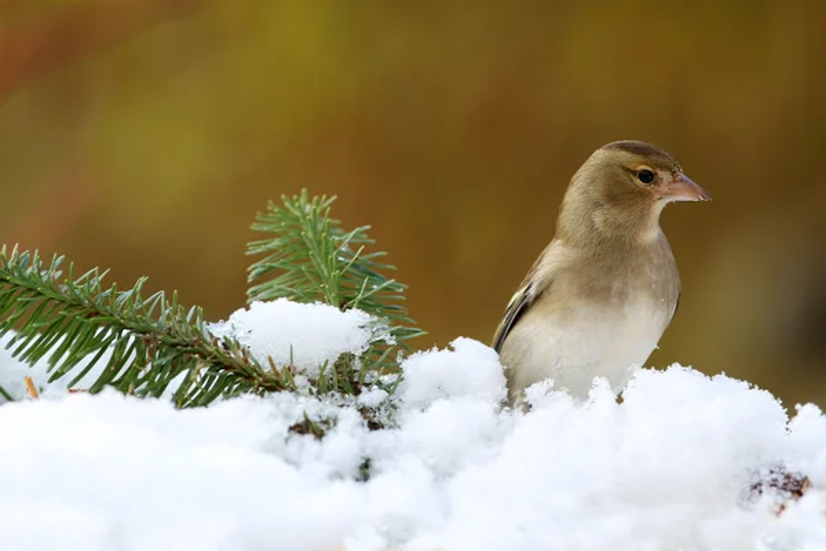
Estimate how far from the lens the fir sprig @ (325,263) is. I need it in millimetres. 297
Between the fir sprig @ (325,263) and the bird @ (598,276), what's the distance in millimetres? 96
